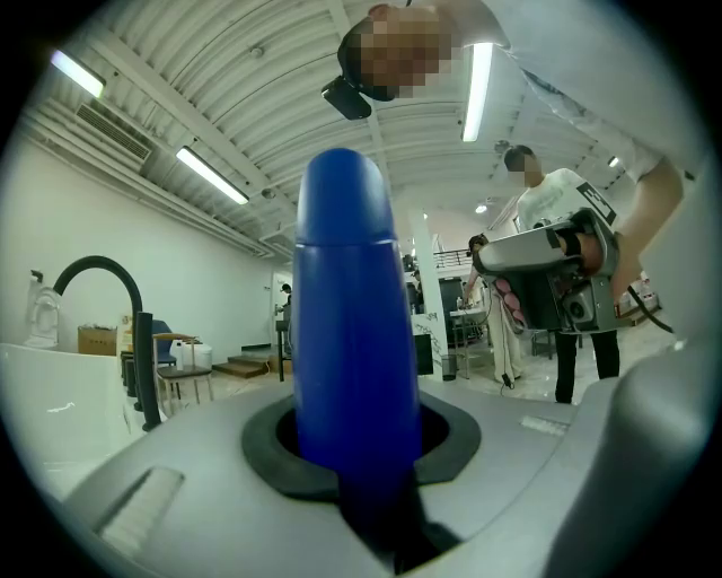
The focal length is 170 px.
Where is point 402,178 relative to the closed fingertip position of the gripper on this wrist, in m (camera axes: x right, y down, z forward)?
(0.679, -1.860, 2.388)

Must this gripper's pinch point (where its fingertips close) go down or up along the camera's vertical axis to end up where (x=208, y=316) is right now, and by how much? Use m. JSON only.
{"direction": "down", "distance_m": 0.471}

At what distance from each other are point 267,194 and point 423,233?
2362 mm

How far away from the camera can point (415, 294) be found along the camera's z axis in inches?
94.81

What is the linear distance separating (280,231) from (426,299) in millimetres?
2959

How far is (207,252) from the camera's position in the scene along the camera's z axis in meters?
2.536

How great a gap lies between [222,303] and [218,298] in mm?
133

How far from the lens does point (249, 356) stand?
2936 mm

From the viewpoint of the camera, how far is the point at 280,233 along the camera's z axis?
10.432 ft

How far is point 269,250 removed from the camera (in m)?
3.722

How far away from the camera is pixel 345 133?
165.3 centimetres

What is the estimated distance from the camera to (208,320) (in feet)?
8.057

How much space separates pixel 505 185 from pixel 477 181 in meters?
0.556

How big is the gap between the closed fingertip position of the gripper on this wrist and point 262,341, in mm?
4536

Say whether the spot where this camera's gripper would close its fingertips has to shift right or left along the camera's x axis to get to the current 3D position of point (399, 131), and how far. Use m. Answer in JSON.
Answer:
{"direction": "right", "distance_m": 0.483}

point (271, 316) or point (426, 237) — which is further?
point (271, 316)

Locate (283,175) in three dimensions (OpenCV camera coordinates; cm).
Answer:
(-114.5, -167.7, 214.3)

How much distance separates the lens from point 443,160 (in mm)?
2112

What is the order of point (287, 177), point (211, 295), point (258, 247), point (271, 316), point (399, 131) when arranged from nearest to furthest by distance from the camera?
point (399, 131), point (287, 177), point (211, 295), point (258, 247), point (271, 316)

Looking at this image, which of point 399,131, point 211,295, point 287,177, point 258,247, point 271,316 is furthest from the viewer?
point 271,316

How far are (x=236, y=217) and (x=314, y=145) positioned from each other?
2.163 m

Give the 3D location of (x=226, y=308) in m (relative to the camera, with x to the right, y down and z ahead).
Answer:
(-2.692, 0.420, 2.883)

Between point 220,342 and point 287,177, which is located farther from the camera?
point 220,342

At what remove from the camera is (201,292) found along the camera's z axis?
2.387 metres

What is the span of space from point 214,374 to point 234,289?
174.2 cm

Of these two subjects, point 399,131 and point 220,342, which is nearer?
point 399,131

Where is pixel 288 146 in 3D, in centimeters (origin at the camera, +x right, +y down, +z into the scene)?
(-91.2, -178.9, 168.3)
